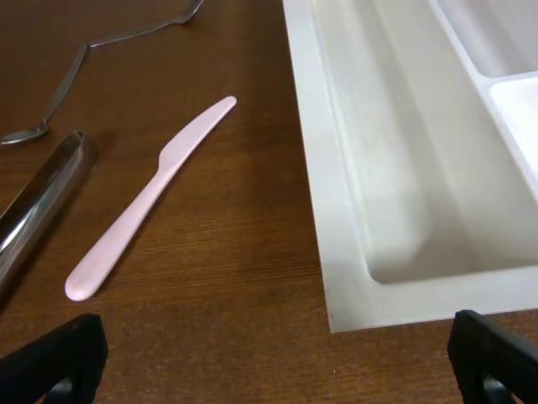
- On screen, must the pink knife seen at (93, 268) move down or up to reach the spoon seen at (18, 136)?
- up
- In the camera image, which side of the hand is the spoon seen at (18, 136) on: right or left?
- left
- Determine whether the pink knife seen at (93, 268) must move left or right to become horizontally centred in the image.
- right
